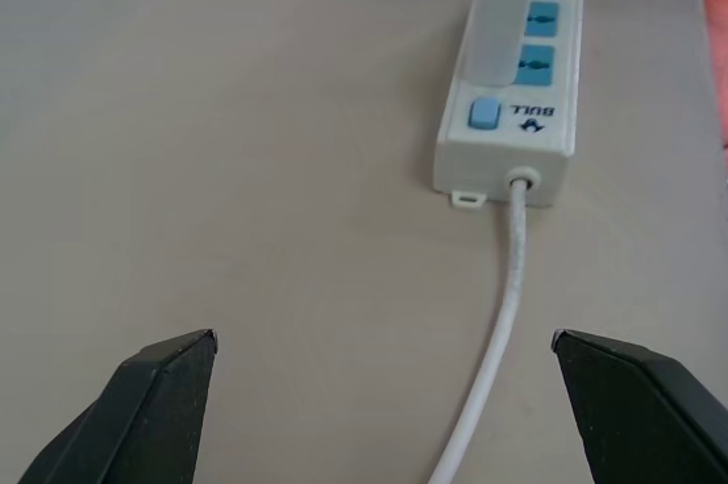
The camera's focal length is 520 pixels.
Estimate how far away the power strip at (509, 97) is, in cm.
22.7
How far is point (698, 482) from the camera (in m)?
0.063
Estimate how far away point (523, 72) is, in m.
0.238
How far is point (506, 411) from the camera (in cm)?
18.5
